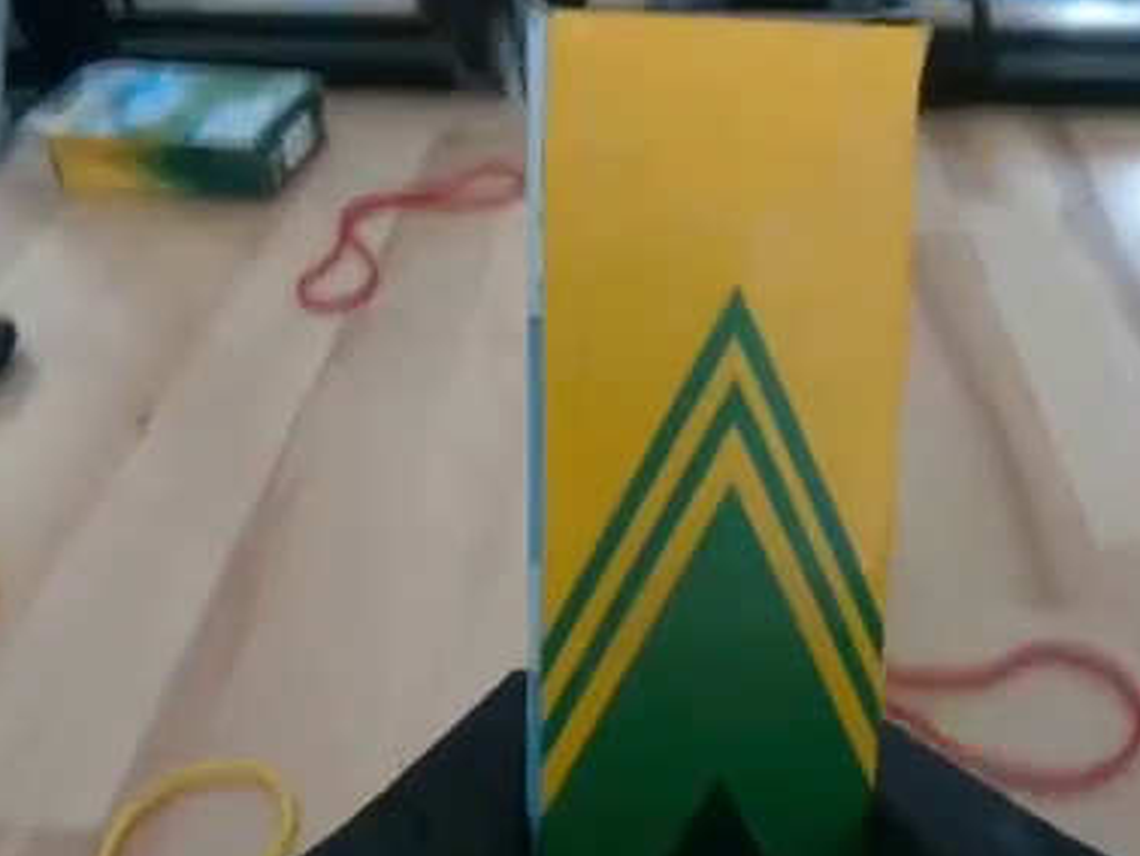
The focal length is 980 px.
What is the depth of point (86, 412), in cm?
30.9
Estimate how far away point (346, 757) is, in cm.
21.7
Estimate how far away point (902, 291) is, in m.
0.07
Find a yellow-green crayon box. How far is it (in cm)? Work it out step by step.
Location: (204, 131)
Endpoints: (28, 124), (324, 133)
Apparent size = √((324 − 28)² + (133 − 124)²) = 296 px
Physical size ≈ 12.3 cm
Distance = focal length × physical size ÷ apparent size = 980 × 12.3 ÷ 296 = 40.7 cm
